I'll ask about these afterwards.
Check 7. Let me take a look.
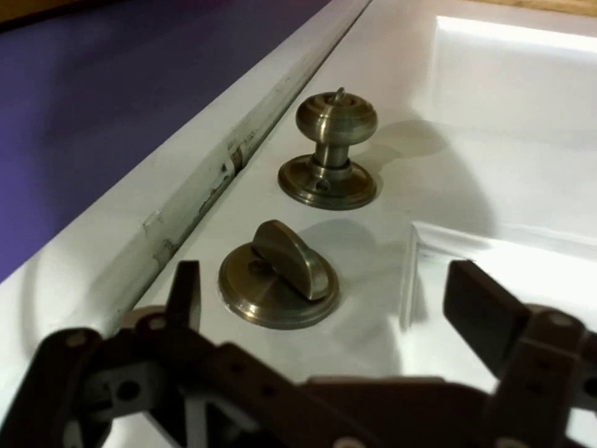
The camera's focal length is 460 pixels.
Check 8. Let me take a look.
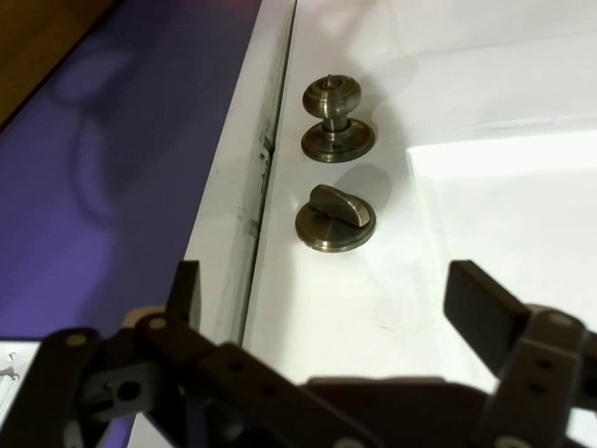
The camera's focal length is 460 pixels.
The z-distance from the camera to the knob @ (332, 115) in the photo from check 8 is 399 mm.
